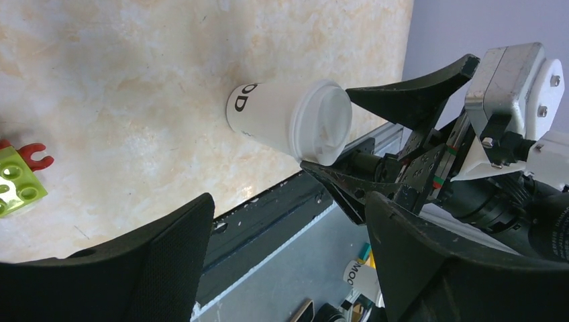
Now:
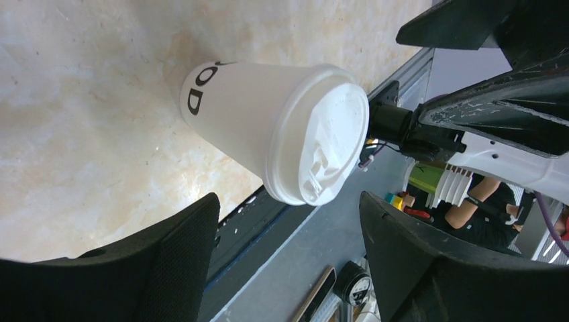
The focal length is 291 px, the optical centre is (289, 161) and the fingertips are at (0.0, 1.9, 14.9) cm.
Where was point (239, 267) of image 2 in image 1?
[236, 259]
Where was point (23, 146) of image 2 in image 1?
[138, 105]
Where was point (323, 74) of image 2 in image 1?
[323, 83]
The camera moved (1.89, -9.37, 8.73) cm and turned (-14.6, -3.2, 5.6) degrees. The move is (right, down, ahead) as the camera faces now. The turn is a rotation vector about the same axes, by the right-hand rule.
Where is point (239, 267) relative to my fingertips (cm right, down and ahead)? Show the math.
Same point in image 1: (236, 259)
Lens distortion: small
Corrected for the turn = (236, 259) rotated by (14.6, 3.2, -5.6) degrees = (261, 185)
Parallax in y = 185 - 267 = -82 px
Pixels from centre = 185 - 161 = 24 px
Depth = (focal length · move down - pixels from centre · move ahead) / parallax = (291 · (-9.37) - 24 · 8.73) / (-82) = (-2726.67 - 209.52) / (-82) = -2936.19 / (-82) = 35.8 cm
Right of the camera = (x - centre x) · depth / focal length = (239 - 289) · 35.8 / 291 = -6.2 cm
Down from the camera = (y - centre y) · depth / focal length = (267 - 161) · 35.8 / 291 = 13.0 cm
From the fingertips = (right, down, depth) - fingertips = (-6.2, 13.0, 35.8) - (0.0, 1.9, 14.9) = (-6.2, 11.1, 20.9) cm
Between the fingers? no
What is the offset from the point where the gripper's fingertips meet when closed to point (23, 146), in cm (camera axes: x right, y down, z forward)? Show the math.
Same point in image 1: (138, 105)
Lens distortion: small
Corrected for the turn = (138, 105) rotated by (14.6, 3.2, -5.6) degrees = (139, 41)
Parallax in x = 139 - 23 = 116 px
Pixels from centre = 139 - 289 = -150 px
Depth = (focal length · move right - pixels from centre · move ahead) / parallax = (291 · 1.89 - (-150) · 8.73) / 116 = (549.99 - (-1309.5)) / 116 = 1859.49 / 116 = 16.0 cm
Right of the camera ≈ -14.9 cm
Down from the camera ≈ -0.8 cm
From the fingertips = (right, down, depth) - fingertips = (-14.9, -0.8, 16.0) - (0.0, 1.9, 14.9) = (-14.9, -2.7, 1.1) cm
Between the fingers? no
